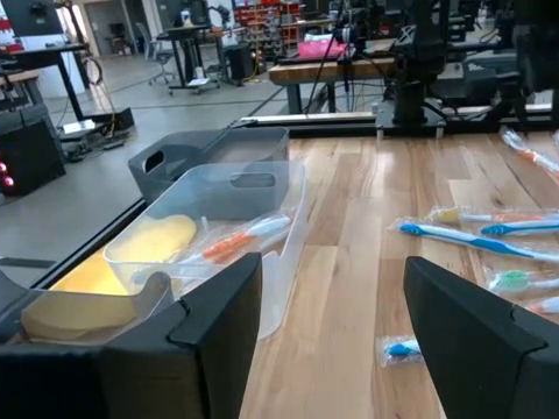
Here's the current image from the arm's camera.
lateral correction for the blue toothbrush seen at (523, 227): right
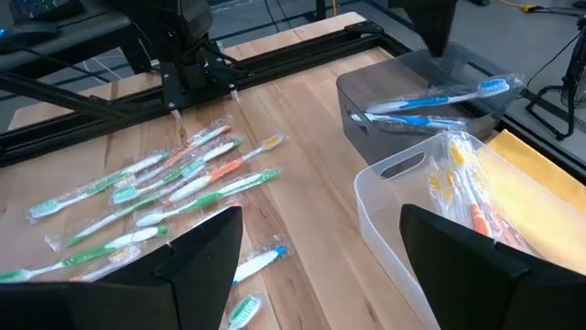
lateral correction for the green toothbrush seen at (255, 179): left
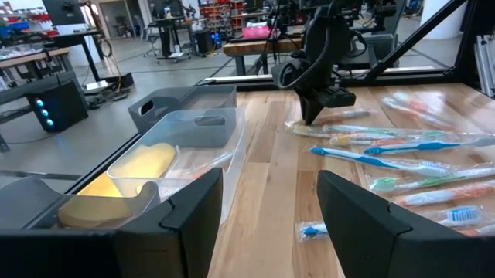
lateral correction for the blue toothbrush seen at (427, 168): right
